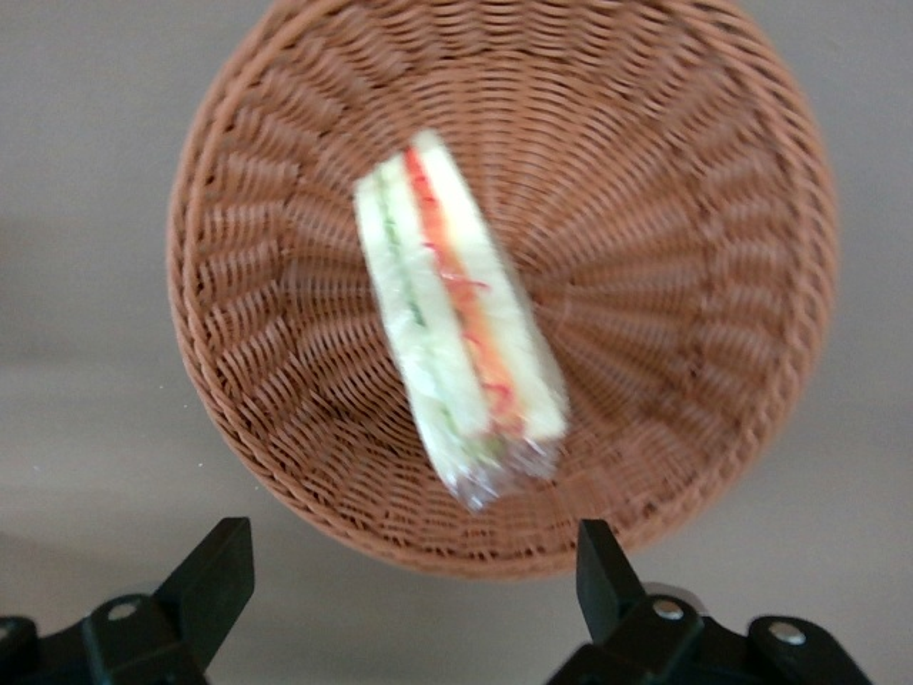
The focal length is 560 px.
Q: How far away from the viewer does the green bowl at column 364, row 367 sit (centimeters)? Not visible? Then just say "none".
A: none
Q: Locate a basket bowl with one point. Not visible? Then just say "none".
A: column 672, row 273
